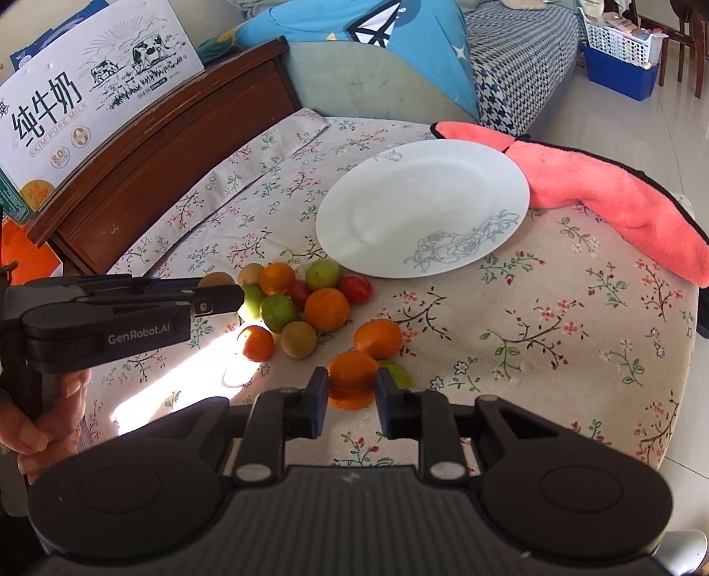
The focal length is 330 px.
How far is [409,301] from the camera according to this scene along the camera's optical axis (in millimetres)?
243

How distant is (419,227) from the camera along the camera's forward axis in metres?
0.283

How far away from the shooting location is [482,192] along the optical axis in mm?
280

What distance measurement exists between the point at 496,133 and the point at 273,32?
1.373 ft

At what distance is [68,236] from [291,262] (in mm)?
322

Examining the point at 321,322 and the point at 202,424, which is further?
the point at 321,322

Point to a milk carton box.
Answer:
(84,102)

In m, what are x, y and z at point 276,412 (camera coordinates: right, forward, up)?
(-0.019, 0.083, -0.030)

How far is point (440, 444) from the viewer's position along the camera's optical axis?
67mm

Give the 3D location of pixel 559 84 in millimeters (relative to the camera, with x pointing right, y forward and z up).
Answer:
(744, 805, 757)

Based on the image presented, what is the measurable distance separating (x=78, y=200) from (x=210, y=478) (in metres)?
0.432

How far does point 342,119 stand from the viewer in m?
0.491

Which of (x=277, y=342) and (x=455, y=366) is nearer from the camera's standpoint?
(x=455, y=366)

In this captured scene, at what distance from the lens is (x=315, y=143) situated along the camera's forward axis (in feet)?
1.581

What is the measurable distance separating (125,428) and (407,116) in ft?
1.768

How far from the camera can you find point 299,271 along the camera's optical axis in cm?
30.1

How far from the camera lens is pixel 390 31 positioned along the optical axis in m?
0.326
